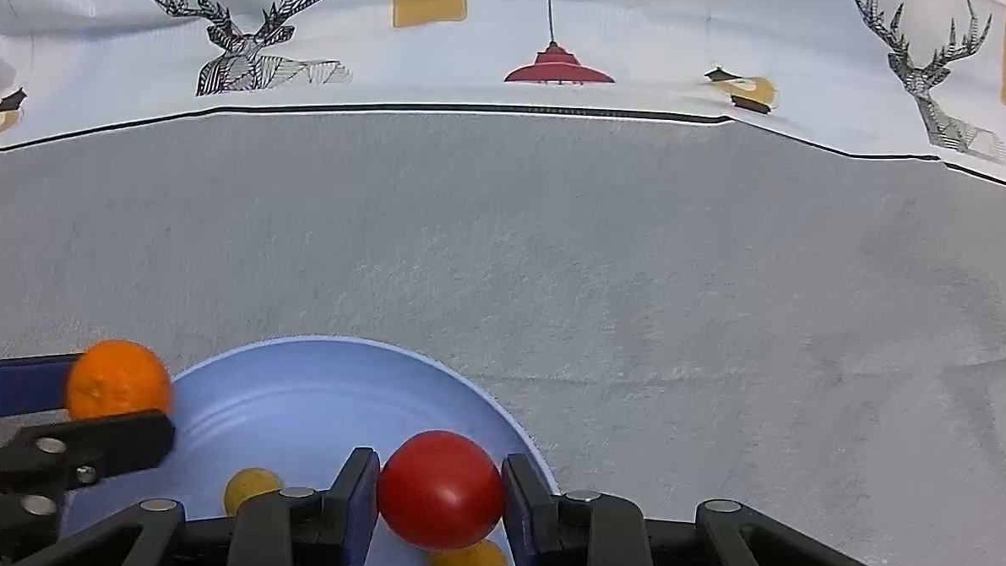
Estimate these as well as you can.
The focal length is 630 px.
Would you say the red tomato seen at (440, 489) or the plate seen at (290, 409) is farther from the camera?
the plate
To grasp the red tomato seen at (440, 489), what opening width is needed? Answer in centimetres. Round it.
~3 cm
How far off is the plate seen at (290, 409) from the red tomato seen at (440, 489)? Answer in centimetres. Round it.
~15 cm
